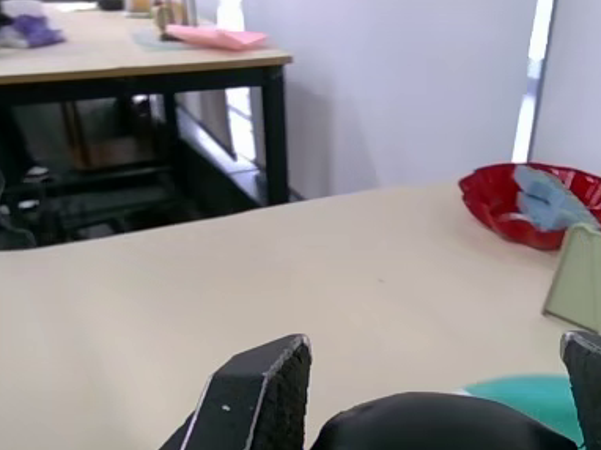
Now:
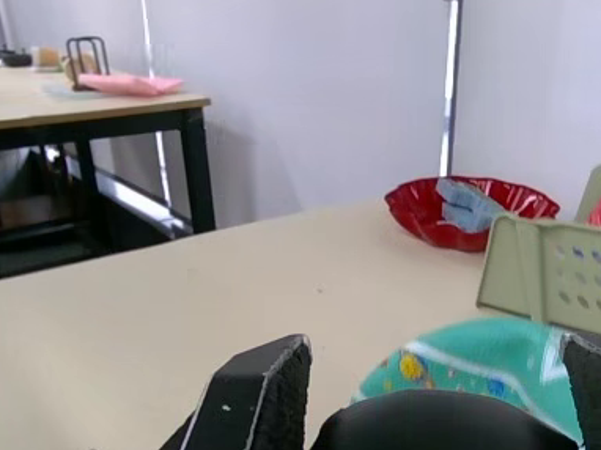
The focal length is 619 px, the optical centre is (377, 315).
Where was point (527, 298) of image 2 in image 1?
[597, 314]
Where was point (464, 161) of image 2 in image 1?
[548, 143]
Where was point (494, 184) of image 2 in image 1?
[576, 176]
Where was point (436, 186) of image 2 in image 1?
[514, 173]
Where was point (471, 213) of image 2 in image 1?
[548, 206]
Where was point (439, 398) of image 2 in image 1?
on the gripper
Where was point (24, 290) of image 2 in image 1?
[97, 254]
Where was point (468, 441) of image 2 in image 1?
on the gripper
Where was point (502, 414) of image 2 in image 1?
on the gripper
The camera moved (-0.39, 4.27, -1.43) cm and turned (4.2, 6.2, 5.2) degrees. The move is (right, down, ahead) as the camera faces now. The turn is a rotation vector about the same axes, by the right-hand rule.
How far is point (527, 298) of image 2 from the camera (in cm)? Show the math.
Match in image 1: (597, 314)
Lens distortion: small
With the camera's turn undone = (597, 314) rotated by (-4.2, -6.2, -5.2) degrees = (525, 342)
Parallax in y = 342 - 298 = 44 px
Pixels from centre = 342 - 315 = 27 px
Depth = (focal length * move down - pixels from centre * move ahead) / parallax = (619 * 4.27 - 27 * (-1.43)) / 44 = (2643.13 - (-38.61)) / 44 = 2681.74 / 44 = 60.9 cm
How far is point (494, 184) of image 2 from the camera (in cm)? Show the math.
Match in image 1: (576, 176)
Lens distortion: small
With the camera's turn undone = (576, 176) rotated by (-4.2, -6.2, -5.2) degrees = (491, 212)
Parallax in y = 212 - 184 = 28 px
Pixels from centre = 212 - 315 = -103 px
Depth = (focal length * move down - pixels from centre * move ahead) / parallax = (619 * 4.27 - (-103) * (-1.43)) / 28 = (2643.13 - 147.29) / 28 = 2495.84 / 28 = 89.1 cm
